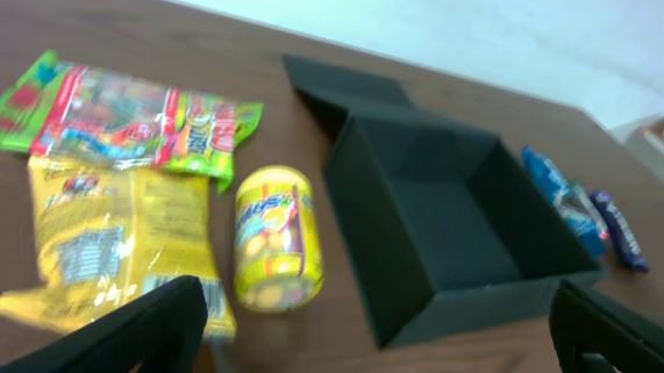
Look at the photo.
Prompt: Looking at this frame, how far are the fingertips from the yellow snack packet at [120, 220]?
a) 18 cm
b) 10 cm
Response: a)

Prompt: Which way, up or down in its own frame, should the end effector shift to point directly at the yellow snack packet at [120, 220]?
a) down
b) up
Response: a)

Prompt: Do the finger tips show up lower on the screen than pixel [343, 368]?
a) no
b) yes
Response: a)

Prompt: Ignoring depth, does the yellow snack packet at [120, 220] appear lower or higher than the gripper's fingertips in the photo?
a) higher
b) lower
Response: a)

